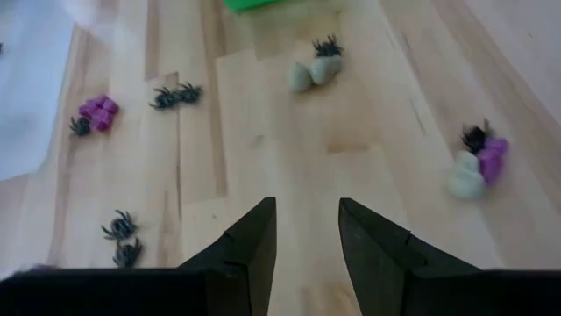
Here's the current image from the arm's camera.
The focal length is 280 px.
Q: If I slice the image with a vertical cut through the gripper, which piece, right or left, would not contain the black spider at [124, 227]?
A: right
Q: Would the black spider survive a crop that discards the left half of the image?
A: no
